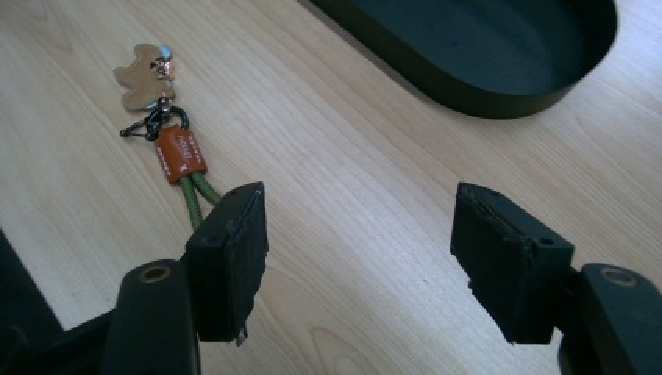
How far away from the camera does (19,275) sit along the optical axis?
0.659 ft

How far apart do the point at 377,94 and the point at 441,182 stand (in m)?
0.077

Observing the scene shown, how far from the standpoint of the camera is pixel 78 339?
5.9 centimetres

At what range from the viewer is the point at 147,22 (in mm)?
264

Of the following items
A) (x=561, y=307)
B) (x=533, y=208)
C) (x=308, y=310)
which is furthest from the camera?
(x=533, y=208)

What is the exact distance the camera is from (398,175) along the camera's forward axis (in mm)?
223

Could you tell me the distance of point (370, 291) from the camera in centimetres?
19.9

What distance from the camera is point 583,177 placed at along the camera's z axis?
224mm

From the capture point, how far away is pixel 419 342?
0.190 metres

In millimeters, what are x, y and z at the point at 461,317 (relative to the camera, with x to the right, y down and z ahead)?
(75, 75, 194)

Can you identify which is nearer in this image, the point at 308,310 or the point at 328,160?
the point at 308,310

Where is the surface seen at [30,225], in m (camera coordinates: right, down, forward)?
(-0.188, 0.024, 0.211)

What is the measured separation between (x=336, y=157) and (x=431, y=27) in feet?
0.437

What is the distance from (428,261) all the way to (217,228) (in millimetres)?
159

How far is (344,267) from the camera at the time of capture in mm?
203

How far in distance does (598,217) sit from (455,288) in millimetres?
106

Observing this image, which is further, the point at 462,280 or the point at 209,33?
the point at 209,33

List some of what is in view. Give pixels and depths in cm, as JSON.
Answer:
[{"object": "orange tag", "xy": [178, 153], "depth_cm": 21.4}]
